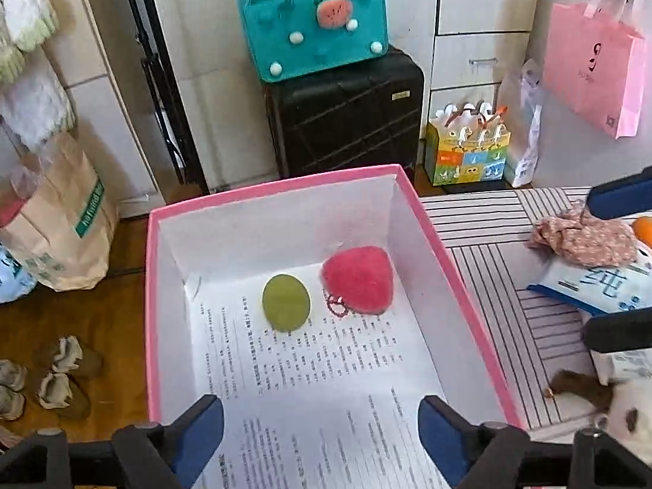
- The teal bag at column 321, row 18 — depth (cm)? Leave out the unit.
= 73.5
- I want to know how far the pink bag at column 596, row 53 is from the camera. (Unit: cm) Leave out the unit.
= 76.2
- I'm about to grab the red plush. How wide is it (cm)? Leave out the unit.
= 6.1
- Find the real distance, not the image one, between the pink bag at column 596, row 53 and the black suitcase at column 358, row 114. (Unit: cm) Leave out the unit.
= 60.5
- Now determine: the black suitcase or the red plush, which is farther from the camera?
= black suitcase
